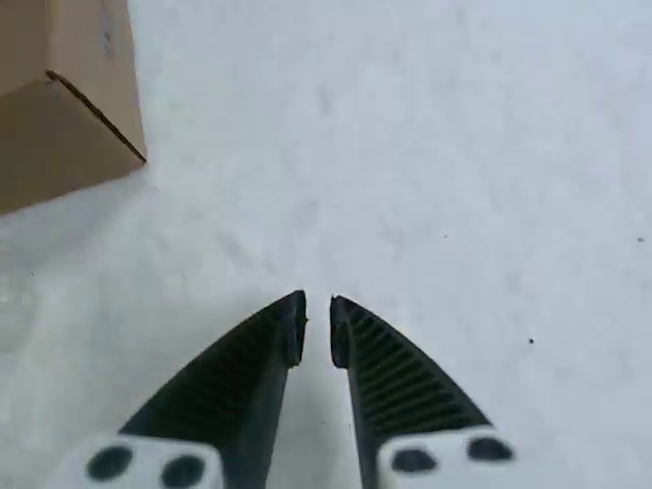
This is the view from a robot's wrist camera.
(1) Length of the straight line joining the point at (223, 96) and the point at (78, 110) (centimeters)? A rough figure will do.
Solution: 7 centimeters
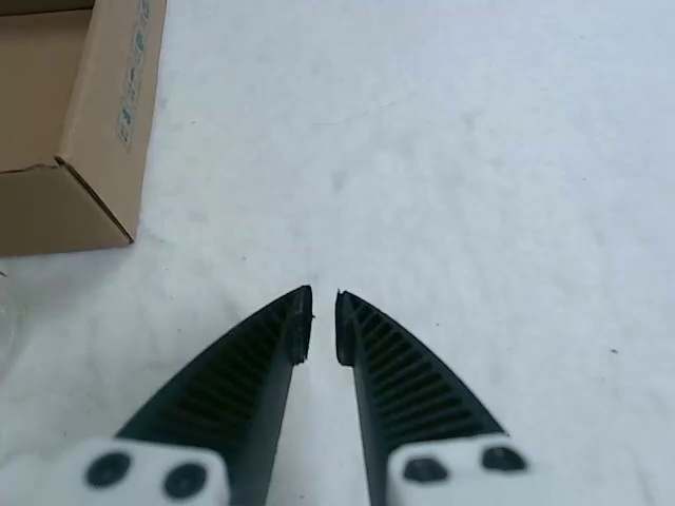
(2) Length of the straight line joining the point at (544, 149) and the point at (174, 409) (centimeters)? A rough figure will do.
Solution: 19 centimeters
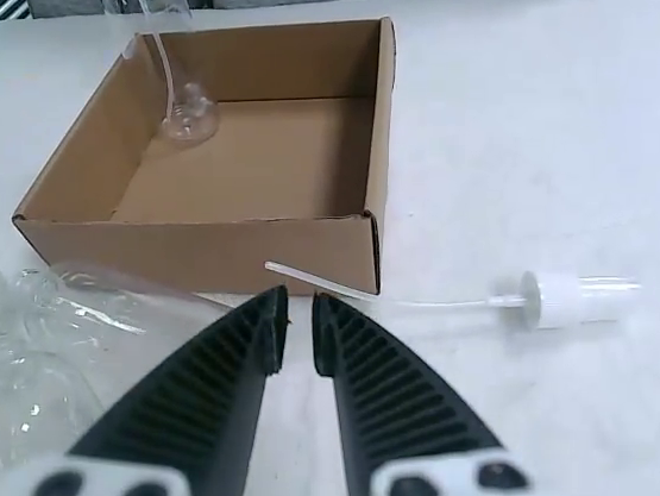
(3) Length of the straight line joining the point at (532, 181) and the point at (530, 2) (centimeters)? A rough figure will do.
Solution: 19 centimeters
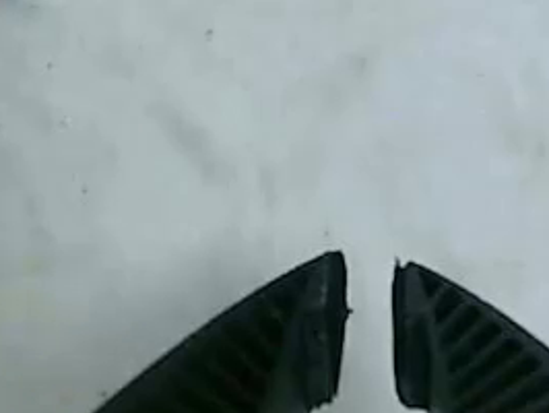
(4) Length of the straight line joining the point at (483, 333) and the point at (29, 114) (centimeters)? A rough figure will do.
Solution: 10 centimeters
